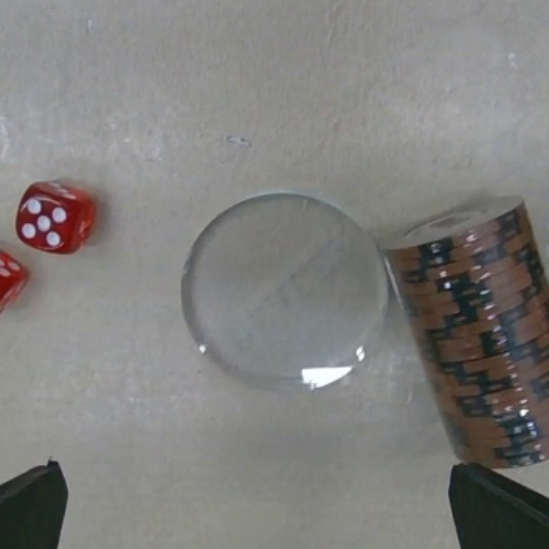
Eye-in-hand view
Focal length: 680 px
**Question:** Could a parallel gripper set to 5 cm close around the dice at <56, 207>? Return a boolean.
**Answer:** True

**Question:** What distance separates the dice at <56, 207> from the camera in cm?
**Answer:** Around 19.5 cm

